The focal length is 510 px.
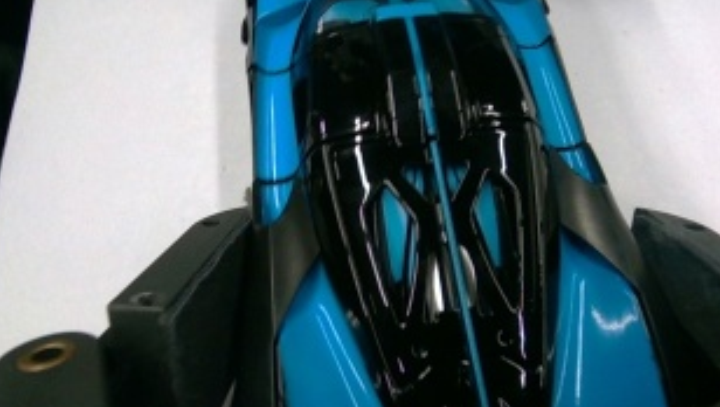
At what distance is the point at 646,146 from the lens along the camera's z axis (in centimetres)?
11.7

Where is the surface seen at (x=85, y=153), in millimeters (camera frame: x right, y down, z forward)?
(-66, -12, 126)

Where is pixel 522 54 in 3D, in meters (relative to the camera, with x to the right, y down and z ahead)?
(0.030, -0.027, 0.091)

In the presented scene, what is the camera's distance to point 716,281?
0.066m

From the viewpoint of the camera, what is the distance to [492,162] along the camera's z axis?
75mm

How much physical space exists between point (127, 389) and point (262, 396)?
0.017 m

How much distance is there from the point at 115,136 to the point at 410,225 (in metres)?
0.089

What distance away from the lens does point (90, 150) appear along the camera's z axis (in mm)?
126

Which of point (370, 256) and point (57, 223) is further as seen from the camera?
point (57, 223)

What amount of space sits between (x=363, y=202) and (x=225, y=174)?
57 millimetres

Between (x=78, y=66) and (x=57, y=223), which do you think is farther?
(x=78, y=66)

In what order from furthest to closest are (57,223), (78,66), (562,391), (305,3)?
(78,66) → (57,223) → (305,3) → (562,391)

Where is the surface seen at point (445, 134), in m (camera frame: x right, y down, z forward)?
(0.013, -0.010, 0.075)

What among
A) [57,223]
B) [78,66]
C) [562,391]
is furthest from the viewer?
[78,66]

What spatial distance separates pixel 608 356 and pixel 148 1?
0.148 m

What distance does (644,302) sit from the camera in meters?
0.071

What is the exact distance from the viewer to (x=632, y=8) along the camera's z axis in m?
0.137

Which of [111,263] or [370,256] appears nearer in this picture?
[370,256]

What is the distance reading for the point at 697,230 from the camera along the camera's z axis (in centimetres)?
7.7

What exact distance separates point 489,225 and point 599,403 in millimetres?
28

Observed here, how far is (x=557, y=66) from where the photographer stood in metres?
0.090

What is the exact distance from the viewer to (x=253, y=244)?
0.268 ft

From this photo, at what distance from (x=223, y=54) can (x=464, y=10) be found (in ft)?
0.245
